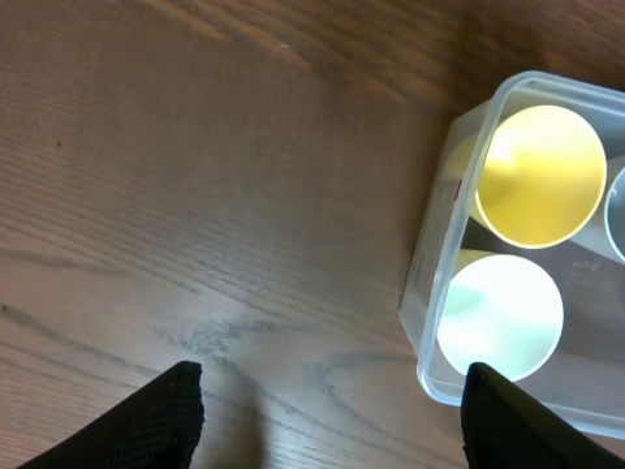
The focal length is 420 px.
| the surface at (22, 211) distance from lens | 31cm. |
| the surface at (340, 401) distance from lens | 34cm. |
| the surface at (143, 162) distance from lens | 30cm. |
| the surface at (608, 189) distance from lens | 23cm. |
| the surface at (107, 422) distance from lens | 7cm. |
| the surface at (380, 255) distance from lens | 32cm. |
